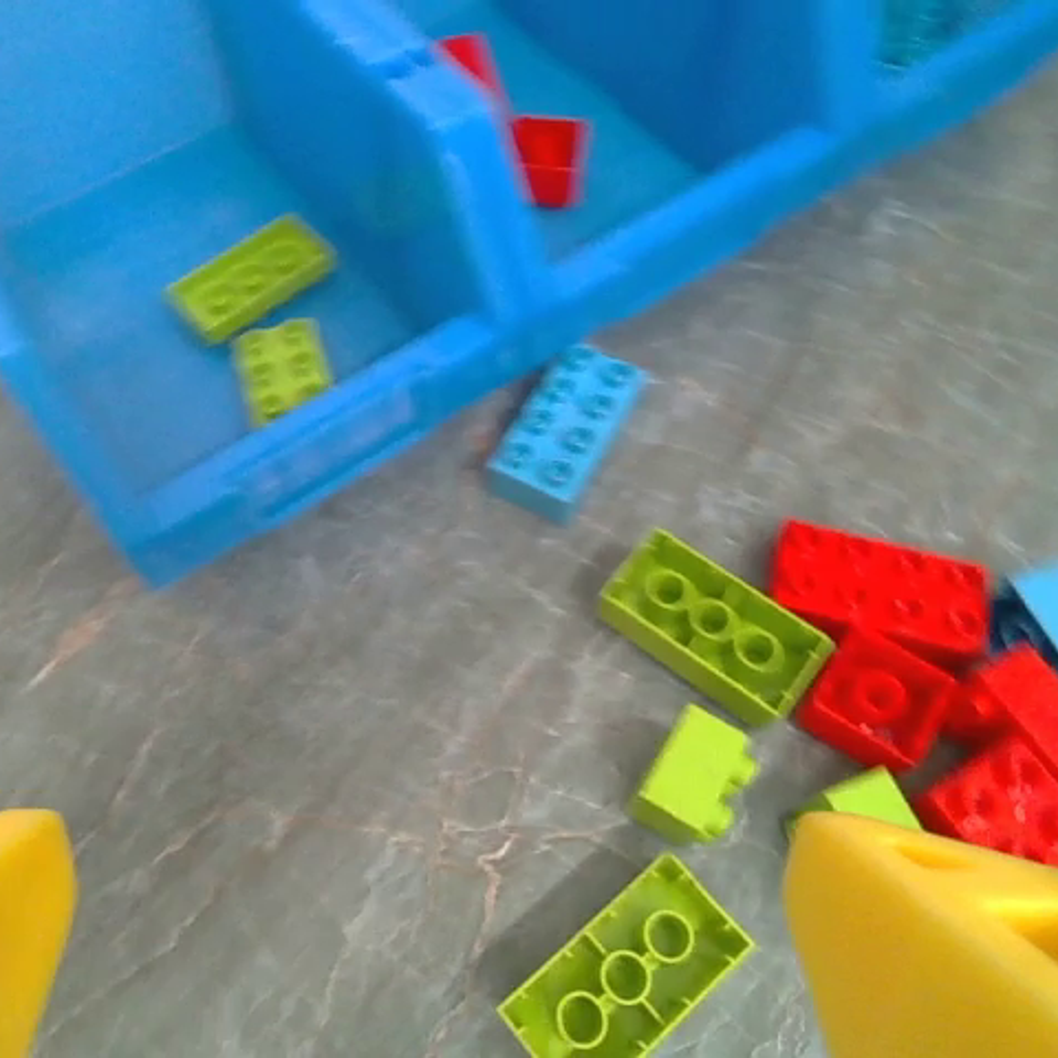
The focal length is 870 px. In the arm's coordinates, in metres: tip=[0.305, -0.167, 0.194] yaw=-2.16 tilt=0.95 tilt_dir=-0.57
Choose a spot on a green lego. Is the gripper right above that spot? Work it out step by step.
Green lego: at (624, 979)
Where the gripper would land: (456, 948)
Error right in the picture ≈ 0.046 m
Error up in the picture ≈ -0.009 m
Picture right, in the arm's axes = (cos(yaw), sin(yaw)) = (cos(-2.16), sin(-2.16)) = (-0.556, -0.831)
Picture up, in the arm's axes = (-sin(yaw), cos(yaw)) = (0.831, -0.556)
Move = error right × picture right + error up × picture up = 0.046 × (-0.556, -0.831) + (-0.009) × (0.831, -0.556) = (-0.033, -0.033) m
New position = tip + move = (0.305, -0.167) + (-0.033, -0.033) = (0.272, -0.200) m
Length of the move = √((-0.033)² + (-0.033)²) = 0.047 m
Lined up (within 0.02 m)? 0.047 ≥ 0.02, so no
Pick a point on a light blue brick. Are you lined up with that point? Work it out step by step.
Light blue brick: at (569, 430)
Where the gripper would land: (456, 948)
Error right in the picture ≈ 0.044 m
Error up in the picture ≈ 0.164 m
Picture right, in the arm's axes = (cos(yaw), sin(yaw)) = (cos(-2.16), sin(-2.16)) = (-0.556, -0.831)
Picture up, in the arm's axes = (-sin(yaw), cos(yaw)) = (0.831, -0.556)
Move = error right × picture right + error up × picture up = 0.044 × (-0.556, -0.831) + 0.164 × (0.831, -0.556) = (0.112, -0.128) m
New position = tip + move = (0.305, -0.167) + (0.112, -0.128) = (0.417, -0.295) m
Length of the move = √(0.112² + (-0.128)²) = 0.170 m
Lined up (within 0.02 m)? 0.170 ≥ 0.02, so no
